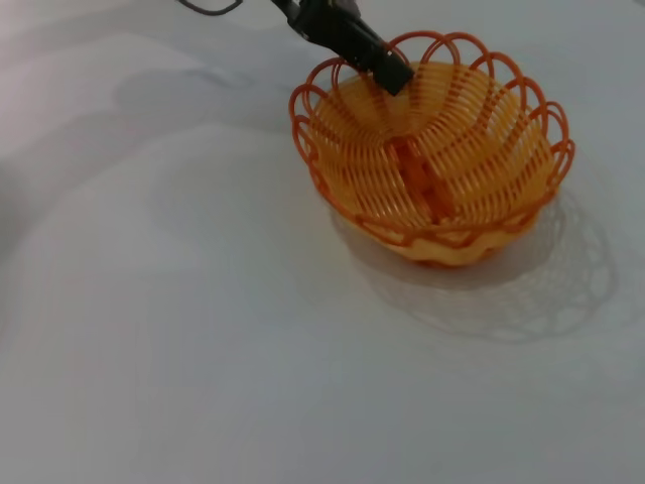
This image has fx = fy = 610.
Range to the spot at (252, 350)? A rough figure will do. Approx. 269 mm.
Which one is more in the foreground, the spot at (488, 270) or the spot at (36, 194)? The spot at (488, 270).
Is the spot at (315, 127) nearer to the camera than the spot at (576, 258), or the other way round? The spot at (576, 258).
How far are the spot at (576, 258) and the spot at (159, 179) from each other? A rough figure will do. Approx. 237 mm.
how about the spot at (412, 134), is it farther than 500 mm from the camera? No.
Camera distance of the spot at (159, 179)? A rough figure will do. Approx. 367 mm.
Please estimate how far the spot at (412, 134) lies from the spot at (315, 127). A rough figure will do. Approx. 59 mm.
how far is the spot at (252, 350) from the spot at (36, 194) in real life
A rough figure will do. Approx. 186 mm.
